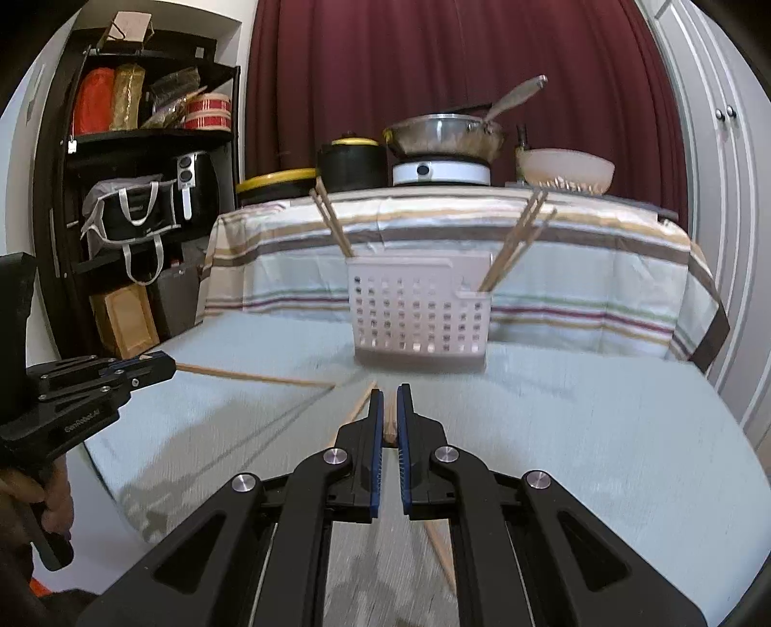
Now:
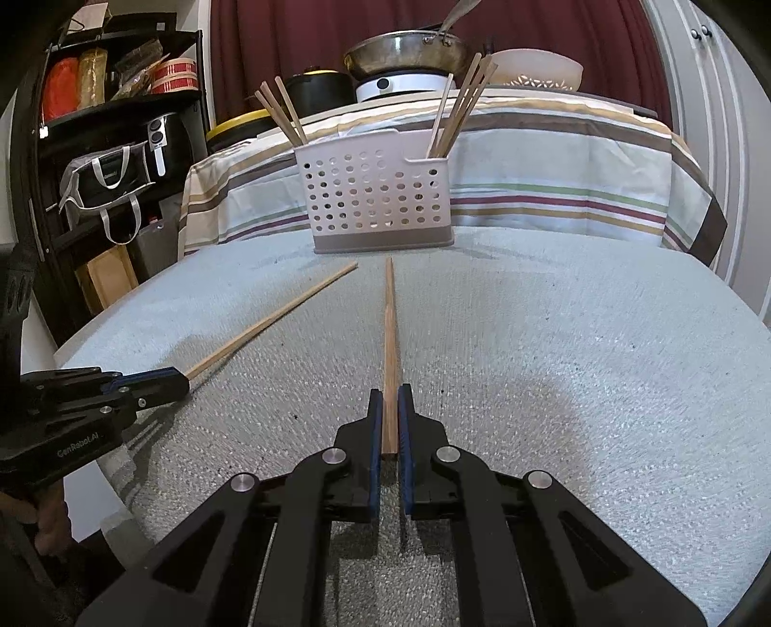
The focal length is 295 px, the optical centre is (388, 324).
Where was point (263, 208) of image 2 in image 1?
[292, 282]
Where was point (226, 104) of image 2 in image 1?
[256, 152]
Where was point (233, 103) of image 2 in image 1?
[263, 153]
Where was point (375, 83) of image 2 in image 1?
[414, 167]
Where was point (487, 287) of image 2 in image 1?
[518, 433]
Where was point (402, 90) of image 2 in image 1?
[441, 179]
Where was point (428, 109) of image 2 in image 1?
[469, 211]
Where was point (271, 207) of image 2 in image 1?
[300, 282]
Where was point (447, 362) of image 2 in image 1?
hidden
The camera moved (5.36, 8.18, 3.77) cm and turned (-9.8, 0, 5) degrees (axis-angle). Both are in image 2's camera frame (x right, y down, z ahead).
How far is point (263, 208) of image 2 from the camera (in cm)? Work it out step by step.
Same point in image 1: (292, 282)
Lens distortion: too large to triangulate
Depth ~ 62.8 cm
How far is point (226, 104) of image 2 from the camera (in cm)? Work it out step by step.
Same point in image 1: (256, 152)
Lens distortion: too large to triangulate
Depth ~ 87.8 cm
